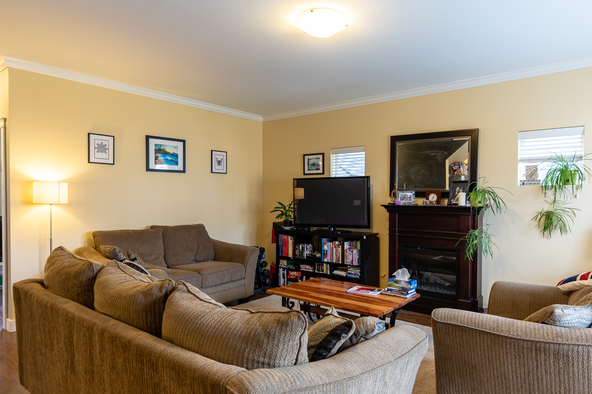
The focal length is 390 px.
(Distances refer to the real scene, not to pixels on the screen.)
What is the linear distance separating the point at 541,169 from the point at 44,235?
4985mm

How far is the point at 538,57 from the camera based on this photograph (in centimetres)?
354

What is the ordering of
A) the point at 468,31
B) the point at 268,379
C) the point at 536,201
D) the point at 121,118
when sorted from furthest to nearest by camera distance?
the point at 121,118 → the point at 536,201 → the point at 468,31 → the point at 268,379

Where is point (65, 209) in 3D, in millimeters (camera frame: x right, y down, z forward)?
(-2366, 137, 4156)

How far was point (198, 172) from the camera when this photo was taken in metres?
5.36

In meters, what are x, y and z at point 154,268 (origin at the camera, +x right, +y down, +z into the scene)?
(-1.33, 0.68, 3.74)

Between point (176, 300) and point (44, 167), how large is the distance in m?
3.28

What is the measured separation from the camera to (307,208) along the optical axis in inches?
209

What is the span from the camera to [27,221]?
391 cm

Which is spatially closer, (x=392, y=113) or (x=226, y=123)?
(x=392, y=113)

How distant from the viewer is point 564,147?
3697 mm

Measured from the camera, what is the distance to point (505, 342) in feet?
5.68

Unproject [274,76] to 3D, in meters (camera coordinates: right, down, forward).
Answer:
(-0.22, -1.27, 4.22)

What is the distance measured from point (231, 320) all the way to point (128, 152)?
151 inches

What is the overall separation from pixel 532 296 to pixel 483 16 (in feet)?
6.54

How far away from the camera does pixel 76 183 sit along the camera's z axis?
425 centimetres

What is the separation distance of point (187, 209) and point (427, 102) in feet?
10.8

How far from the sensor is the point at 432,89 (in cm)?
450

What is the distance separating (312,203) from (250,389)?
167 inches

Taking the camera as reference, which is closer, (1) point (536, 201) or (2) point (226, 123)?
(1) point (536, 201)

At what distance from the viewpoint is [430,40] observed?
3214 millimetres

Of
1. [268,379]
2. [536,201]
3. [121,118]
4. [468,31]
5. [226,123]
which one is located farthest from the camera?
[226,123]

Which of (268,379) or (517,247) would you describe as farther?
(517,247)
